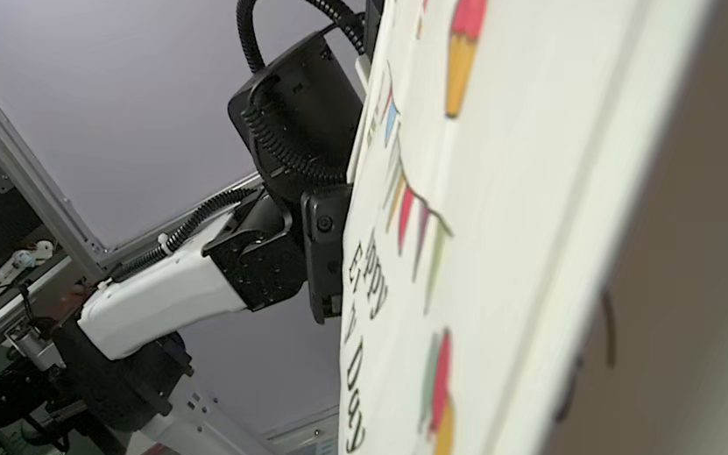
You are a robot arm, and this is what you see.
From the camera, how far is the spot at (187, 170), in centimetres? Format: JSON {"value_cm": 78.3}
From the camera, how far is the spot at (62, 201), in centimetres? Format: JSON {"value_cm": 79.7}
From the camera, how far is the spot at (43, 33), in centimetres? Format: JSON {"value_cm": 70.2}
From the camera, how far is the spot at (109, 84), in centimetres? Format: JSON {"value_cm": 73.0}
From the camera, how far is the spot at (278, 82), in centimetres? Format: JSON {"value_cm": 31.6}
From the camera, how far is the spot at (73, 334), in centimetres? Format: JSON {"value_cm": 48.9}
